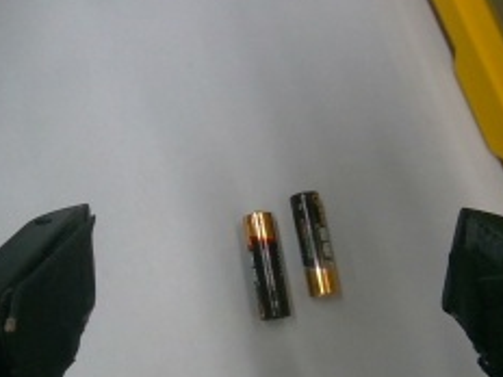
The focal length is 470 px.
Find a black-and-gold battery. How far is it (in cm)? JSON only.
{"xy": [263, 243], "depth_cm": 22.0}
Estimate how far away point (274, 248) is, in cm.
22.1
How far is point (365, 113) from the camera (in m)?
0.246
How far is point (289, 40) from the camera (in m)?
0.253
